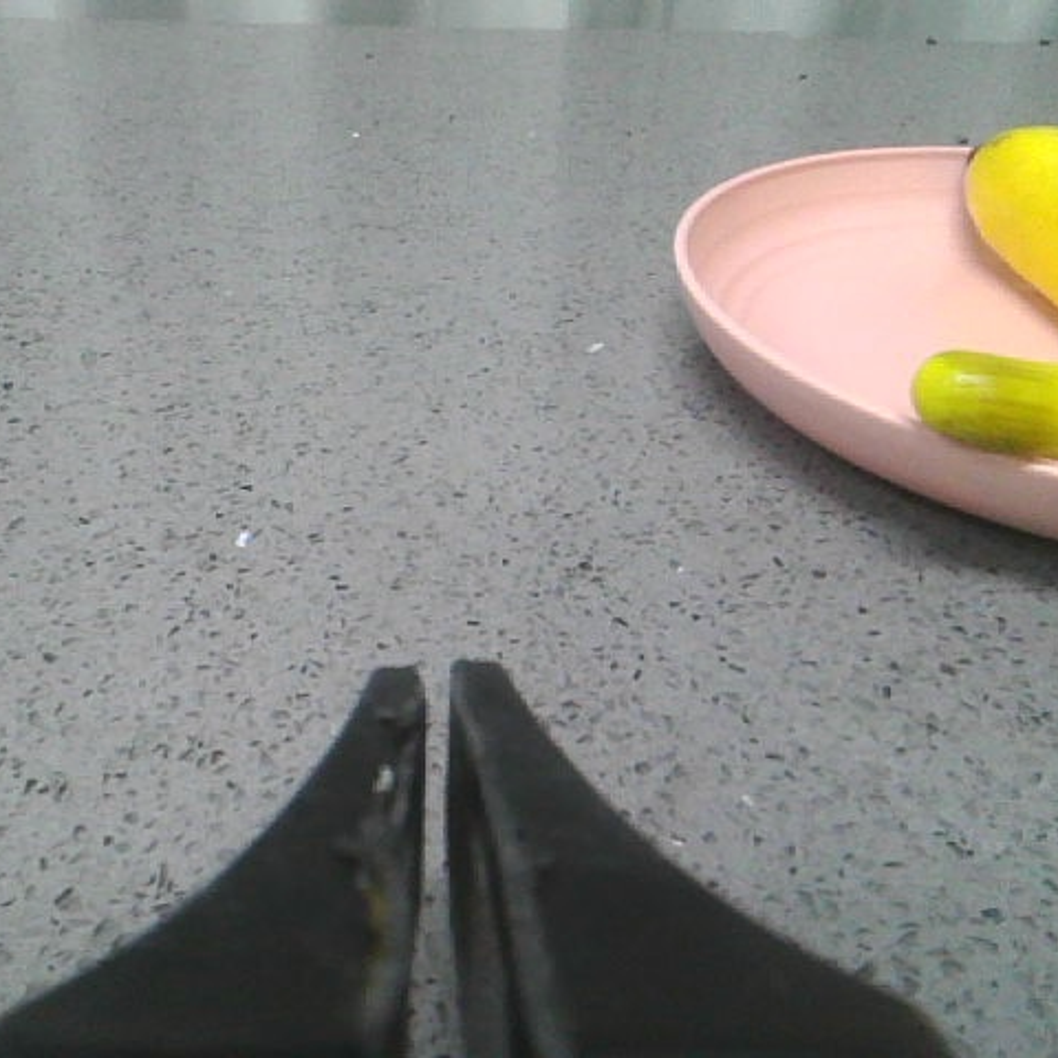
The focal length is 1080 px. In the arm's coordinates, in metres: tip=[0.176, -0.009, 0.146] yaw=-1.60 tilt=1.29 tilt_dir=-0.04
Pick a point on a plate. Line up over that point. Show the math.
Plate: at (832, 270)
Spot straight below the gripper: (404, 998)
Error right in the image ≈ 0.122 m
Error up in the image ≈ 0.225 m
Image right, in the arm's axes = (cos(yaw), sin(yaw)) = (cos(-1.60), sin(-1.60)) = (-0.029, -1.000)
Image up, in the arm's axes = (-sin(yaw), cos(yaw)) = (1.000, -0.029)
Move = error right · image right + error up · image up = 0.122 · (-0.029, -1.000) + 0.225 · (1.000, -0.029) = (0.221, -0.129) m
New position = tip + move = (0.176, -0.009) + (0.221, -0.129) = (0.397, -0.138) m
Length of the move = √(0.221² + (-0.129)²) = 0.256 m
Lined up before the move (within 0.02 m)? 0.256 ≥ 0.02, so no
